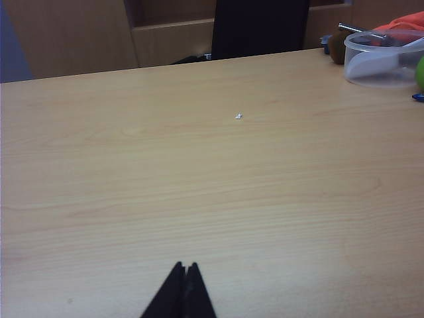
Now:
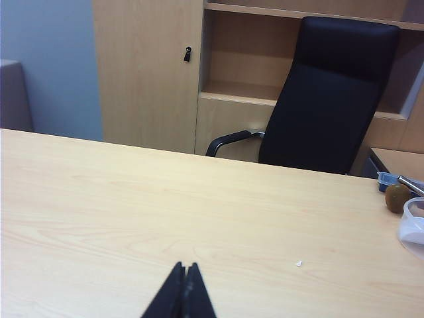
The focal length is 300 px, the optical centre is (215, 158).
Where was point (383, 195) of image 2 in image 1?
[329, 55]
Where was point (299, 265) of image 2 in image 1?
[238, 117]
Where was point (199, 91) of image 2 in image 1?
[131, 25]
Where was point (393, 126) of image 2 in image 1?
[340, 15]
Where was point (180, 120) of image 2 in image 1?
[120, 63]
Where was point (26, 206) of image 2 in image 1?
out of view
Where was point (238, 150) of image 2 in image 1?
hidden
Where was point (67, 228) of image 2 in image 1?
out of view
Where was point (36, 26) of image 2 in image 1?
out of view
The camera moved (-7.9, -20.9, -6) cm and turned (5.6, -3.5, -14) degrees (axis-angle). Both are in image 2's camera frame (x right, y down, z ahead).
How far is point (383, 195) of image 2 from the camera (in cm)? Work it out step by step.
Same point in image 1: (329, 55)
Lens distortion: small
Without the rotation = (329, 55) rotated by (-5.6, 3.5, 14) degrees = (366, 117)
Shift in y = 117 − 195 = -78 px
Pixels from centre = 117 − 158 = -41 px
Depth = (focal length × move down − pixels from centre × move ahead) ÷ shift = (300 × (-20.9) − (-41) × (-6)) ÷ (-78) = (-6270 − 246) ÷ (-78) = -6516 ÷ (-78) = 83.5 cm
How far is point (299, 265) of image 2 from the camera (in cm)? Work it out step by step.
Same point in image 1: (238, 117)
Lens distortion: small
Without the rotation = (238, 117) rotated by (-5.6, 3.5, 14) degrees = (262, 155)
Shift in y = 155 − 265 = -110 px
Pixels from centre = 155 − 158 = -3 px
Depth = (focal length × move down − pixels from centre × move ahead) ÷ shift = (300 × (-20.9) − (-3) × (-6)) ÷ (-110) = (-6270 − 18) ÷ (-110) = -6288 ÷ (-110) = 57.2 cm
